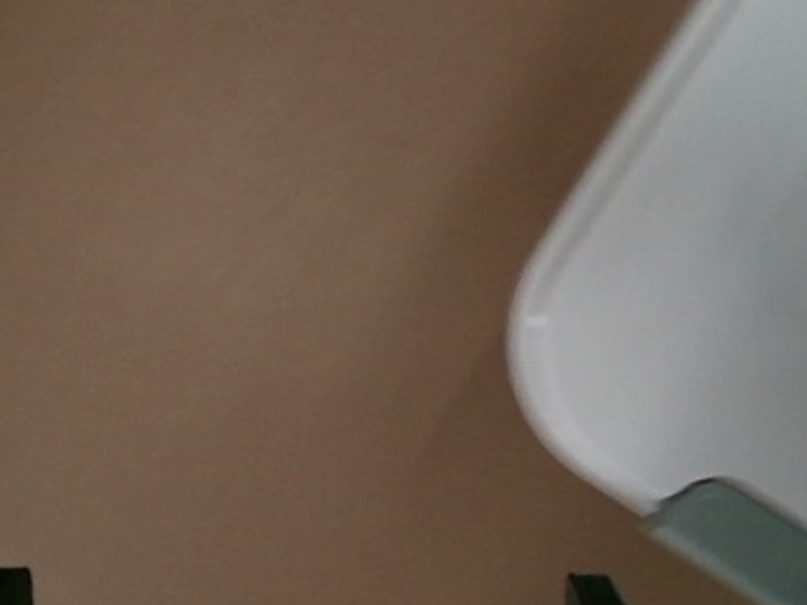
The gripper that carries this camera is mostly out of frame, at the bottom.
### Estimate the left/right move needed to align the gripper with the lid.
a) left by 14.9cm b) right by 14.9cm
b) right by 14.9cm

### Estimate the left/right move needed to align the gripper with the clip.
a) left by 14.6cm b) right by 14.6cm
b) right by 14.6cm

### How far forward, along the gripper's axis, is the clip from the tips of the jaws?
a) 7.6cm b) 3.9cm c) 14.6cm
c) 14.6cm

